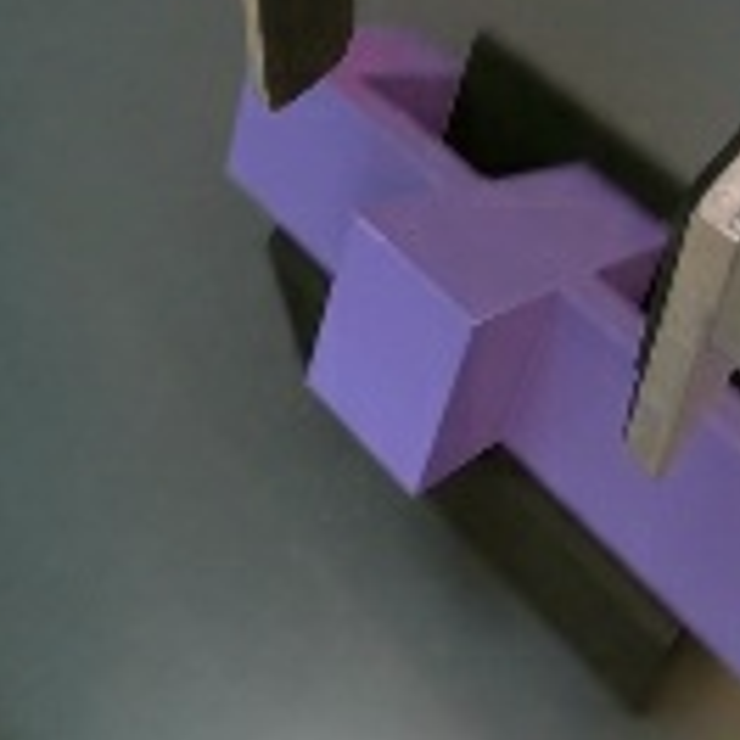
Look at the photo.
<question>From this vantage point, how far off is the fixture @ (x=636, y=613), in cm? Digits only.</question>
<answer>17.7</answer>
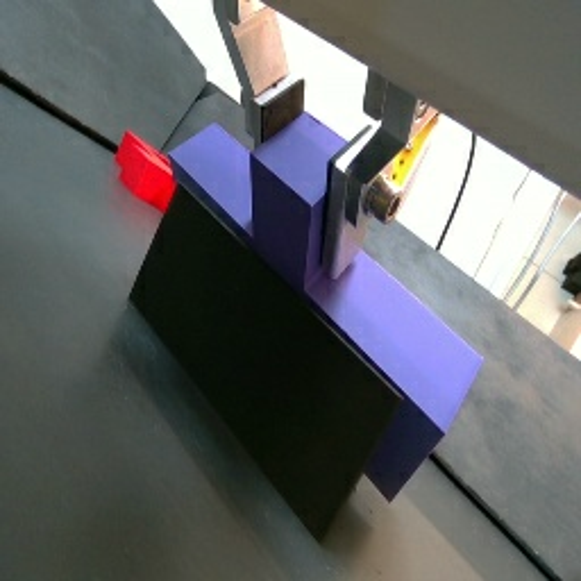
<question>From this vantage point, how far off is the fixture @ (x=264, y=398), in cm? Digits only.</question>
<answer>13.8</answer>
